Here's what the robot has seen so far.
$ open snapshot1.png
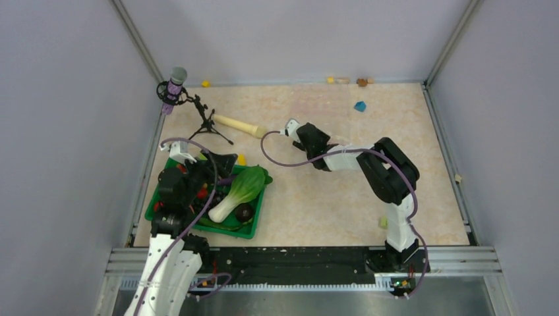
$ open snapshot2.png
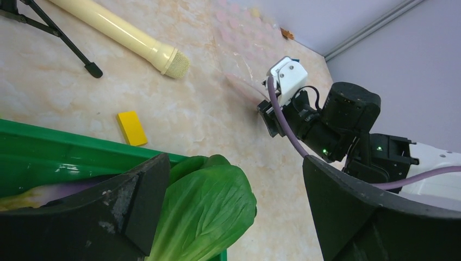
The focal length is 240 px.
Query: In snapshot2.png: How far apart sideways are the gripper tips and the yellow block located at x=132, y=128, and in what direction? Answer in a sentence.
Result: The off-center distance of the yellow block located at x=132, y=128 from the gripper centerline is 140 millimeters to the left.
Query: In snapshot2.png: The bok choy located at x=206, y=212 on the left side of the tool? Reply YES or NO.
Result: YES
